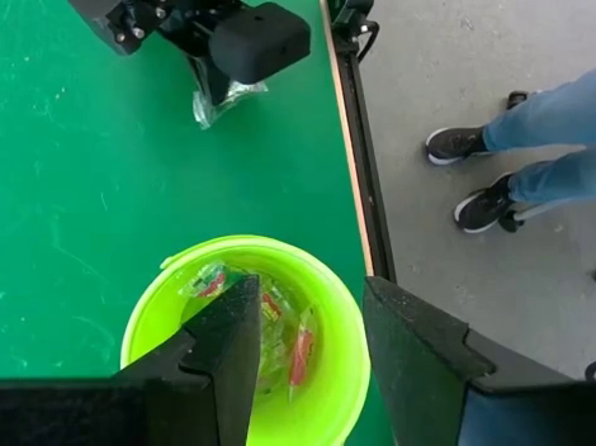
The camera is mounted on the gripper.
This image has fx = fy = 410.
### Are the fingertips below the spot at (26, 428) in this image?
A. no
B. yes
A

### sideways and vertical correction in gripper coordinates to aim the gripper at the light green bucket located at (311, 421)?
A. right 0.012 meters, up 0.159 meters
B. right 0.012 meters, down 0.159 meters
B

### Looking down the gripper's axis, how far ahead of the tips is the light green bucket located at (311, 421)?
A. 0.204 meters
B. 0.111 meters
B

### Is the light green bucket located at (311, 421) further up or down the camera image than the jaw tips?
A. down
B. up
A

